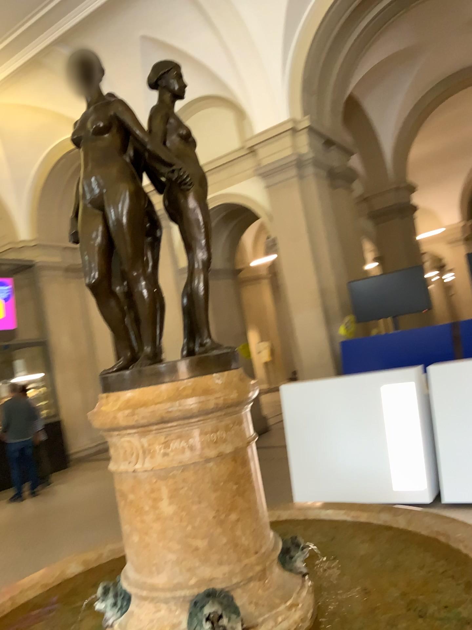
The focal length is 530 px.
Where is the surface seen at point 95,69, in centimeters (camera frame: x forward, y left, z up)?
(161, 43, 75)

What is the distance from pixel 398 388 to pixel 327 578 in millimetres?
2994

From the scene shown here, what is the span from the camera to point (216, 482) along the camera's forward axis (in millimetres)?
1463

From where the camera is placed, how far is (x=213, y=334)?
69.2 inches

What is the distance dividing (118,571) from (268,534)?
1.04m

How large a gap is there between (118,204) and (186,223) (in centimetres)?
23

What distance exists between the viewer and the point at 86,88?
1604 mm

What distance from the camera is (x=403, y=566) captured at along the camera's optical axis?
1.84 meters

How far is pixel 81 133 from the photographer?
158 cm

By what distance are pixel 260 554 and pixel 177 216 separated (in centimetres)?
103

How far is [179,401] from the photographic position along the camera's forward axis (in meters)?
1.44

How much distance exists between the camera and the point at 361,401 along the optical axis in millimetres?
4688

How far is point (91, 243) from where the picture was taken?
154 centimetres

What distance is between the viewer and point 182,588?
4.67 feet

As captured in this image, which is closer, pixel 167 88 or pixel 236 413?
pixel 236 413

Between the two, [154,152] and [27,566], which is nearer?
[154,152]

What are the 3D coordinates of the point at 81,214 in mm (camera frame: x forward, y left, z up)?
(1562, 463, 294)

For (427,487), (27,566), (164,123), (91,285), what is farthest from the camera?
(427,487)

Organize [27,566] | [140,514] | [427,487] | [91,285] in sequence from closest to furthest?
[140,514]
[91,285]
[27,566]
[427,487]

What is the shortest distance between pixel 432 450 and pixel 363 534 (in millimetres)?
2558

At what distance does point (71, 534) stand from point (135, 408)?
1.39 m

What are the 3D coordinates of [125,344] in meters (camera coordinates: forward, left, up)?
(1.62, 0.34, -0.10)
